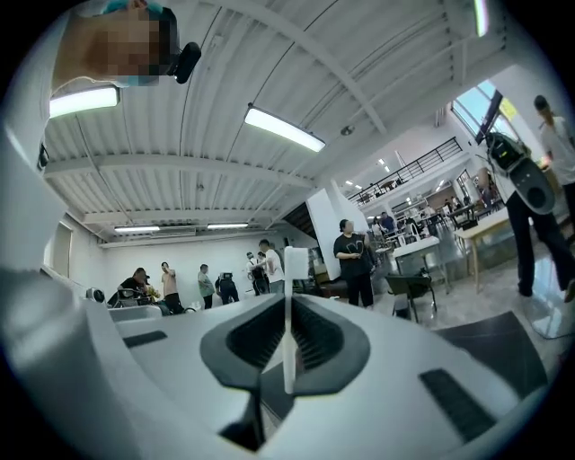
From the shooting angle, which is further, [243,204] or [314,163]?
[243,204]

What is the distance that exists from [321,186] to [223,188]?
209.9 centimetres

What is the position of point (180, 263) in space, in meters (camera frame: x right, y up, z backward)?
(-3.204, -1.054, -3.327)

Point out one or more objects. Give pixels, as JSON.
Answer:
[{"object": "toothbrush", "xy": [292, 260]}]

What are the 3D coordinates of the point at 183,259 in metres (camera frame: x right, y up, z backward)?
(-3.135, -0.932, -3.427)

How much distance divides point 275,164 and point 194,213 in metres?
2.225

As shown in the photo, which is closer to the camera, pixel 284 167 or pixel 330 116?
pixel 330 116

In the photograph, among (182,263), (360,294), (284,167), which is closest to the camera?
(360,294)

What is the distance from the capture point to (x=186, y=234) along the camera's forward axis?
3265 mm

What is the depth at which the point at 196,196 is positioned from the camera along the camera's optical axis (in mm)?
2434

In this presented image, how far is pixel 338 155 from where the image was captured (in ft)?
8.017

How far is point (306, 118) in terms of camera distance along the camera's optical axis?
1517 millimetres

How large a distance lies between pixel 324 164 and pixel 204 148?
2.235 meters

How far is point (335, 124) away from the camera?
1690 mm

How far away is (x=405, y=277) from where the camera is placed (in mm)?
1021

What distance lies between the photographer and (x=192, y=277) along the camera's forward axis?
11.163 feet

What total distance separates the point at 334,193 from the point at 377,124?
1.509m

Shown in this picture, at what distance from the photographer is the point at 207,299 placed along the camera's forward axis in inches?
118.61
